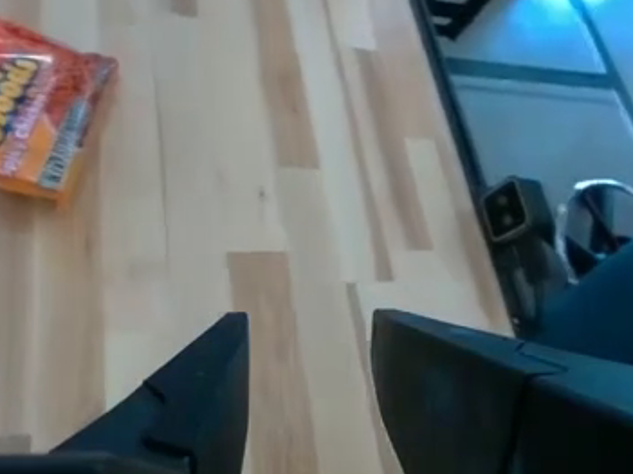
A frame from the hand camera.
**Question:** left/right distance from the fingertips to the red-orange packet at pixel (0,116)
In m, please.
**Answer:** left by 0.176 m

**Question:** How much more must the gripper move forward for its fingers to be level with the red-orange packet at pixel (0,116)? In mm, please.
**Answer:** 283 mm

